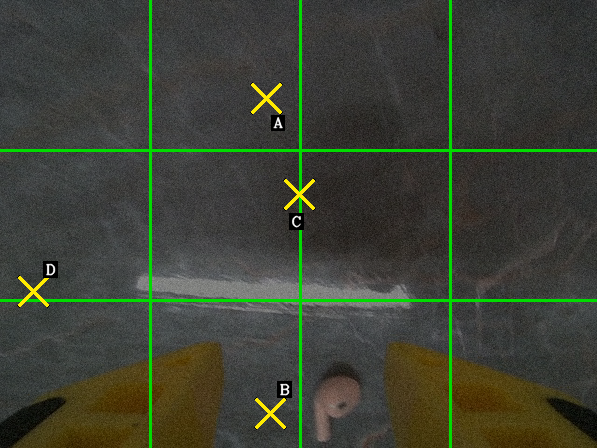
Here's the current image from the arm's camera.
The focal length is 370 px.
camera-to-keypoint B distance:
0.16 m.
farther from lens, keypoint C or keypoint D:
Keypoint D.
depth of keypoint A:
0.13 m.
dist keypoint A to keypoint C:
0.04 m.
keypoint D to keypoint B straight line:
0.12 m.
